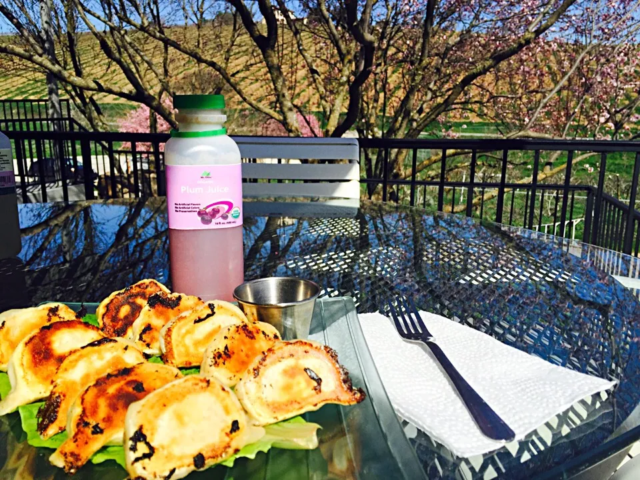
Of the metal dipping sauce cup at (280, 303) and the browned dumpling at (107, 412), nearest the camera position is the browned dumpling.
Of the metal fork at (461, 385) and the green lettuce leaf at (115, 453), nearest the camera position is the green lettuce leaf.
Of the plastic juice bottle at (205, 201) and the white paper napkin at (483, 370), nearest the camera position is the white paper napkin.
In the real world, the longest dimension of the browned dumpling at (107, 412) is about 0.09 metres.
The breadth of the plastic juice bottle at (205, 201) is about 0.06 metres.
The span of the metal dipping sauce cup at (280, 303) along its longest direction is 0.06 metres.
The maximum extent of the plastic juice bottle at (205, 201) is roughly 0.17 metres.
